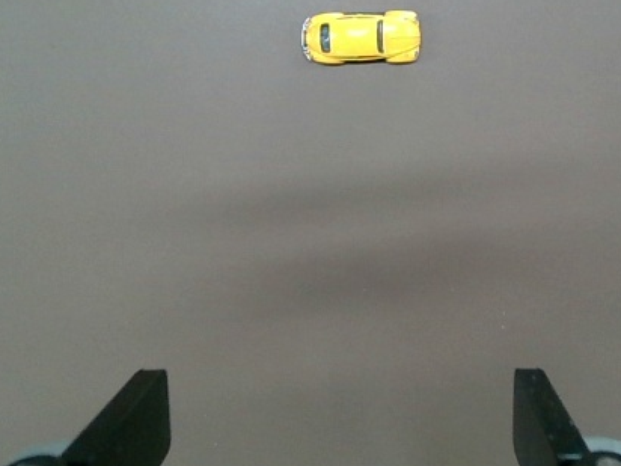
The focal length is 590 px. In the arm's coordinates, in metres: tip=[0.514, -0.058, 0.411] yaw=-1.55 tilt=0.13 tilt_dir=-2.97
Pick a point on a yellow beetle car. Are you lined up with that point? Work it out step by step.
Yellow beetle car: at (336, 38)
Going straight down, the gripper lands at: (360, 129)
Gap right in the picture ~ -0.019 m
Gap up in the picture ~ 0.088 m
Picture right, in the arm's axes = (cos(yaw), sin(yaw)) = (cos(-1.55), sin(-1.55)) = (0.021, -1.000)
Picture up, in the arm's axes = (-sin(yaw), cos(yaw)) = (1.000, 0.021)
Move = gap right * picture right + gap up * picture up = -0.019 * (0.021, -1.000) + 0.088 * (1.000, 0.021) = (0.088, 0.021) m
Target = tip + move = (0.514, -0.058) + (0.088, 0.021) = (0.602, -0.037) m
Length of the move = sqrt(0.088**2 + 0.021**2) = 0.090 m
Lined up (within 0.02 m)? 0.090 >= 0.02, so no
